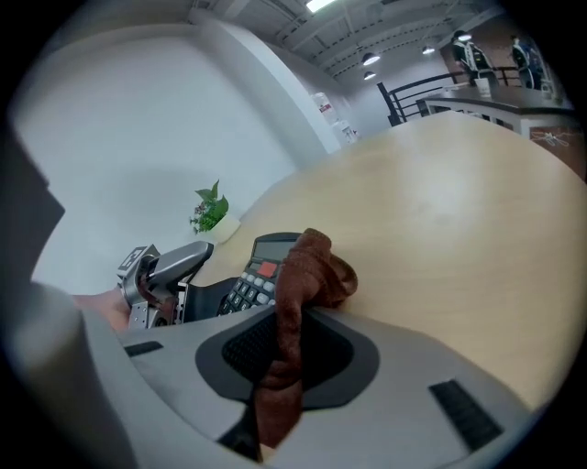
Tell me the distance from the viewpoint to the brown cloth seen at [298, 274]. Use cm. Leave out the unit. 9.8
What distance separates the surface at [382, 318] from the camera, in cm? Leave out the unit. 8.3
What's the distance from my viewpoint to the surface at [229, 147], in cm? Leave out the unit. 71.9
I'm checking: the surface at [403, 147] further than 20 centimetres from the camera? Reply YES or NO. YES
